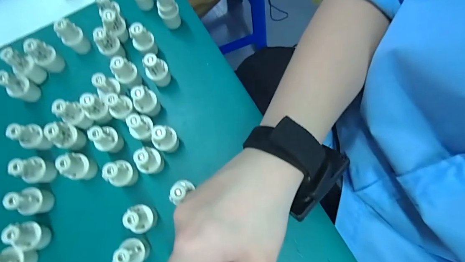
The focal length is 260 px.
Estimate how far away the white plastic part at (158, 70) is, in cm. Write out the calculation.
Endpoints: (151, 53), (162, 87)
Actual span ≈ 3.8 cm
Span in pixels = √((162 − 151)² + (87 − 53)²) = 36 px
Depth = focal length × actual span ÷ span in pixels = 260 × 3.8 ÷ 36 = 27.4 cm
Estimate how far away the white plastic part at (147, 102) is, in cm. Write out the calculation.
Endpoints: (137, 85), (152, 116)
Actual span ≈ 3.6 cm
Span in pixels = √((152 − 137)² + (116 − 85)²) = 34 px
Depth = focal length × actual span ÷ span in pixels = 260 × 3.6 ÷ 34 = 27.5 cm
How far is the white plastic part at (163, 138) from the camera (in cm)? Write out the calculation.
Endpoints: (151, 139), (179, 139)
Actual span ≈ 2.8 cm
Span in pixels = 179 − 151 = 28 px
Depth = focal length × actual span ÷ span in pixels = 260 × 2.8 ÷ 28 = 26.0 cm
